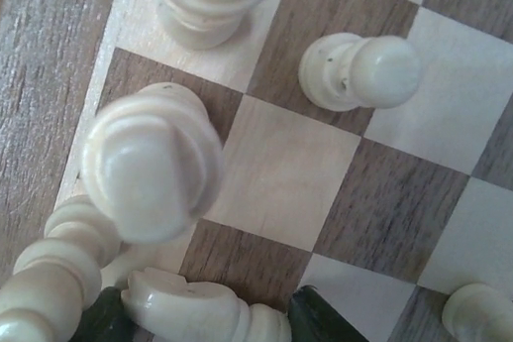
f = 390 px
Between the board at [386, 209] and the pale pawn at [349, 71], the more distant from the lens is the board.
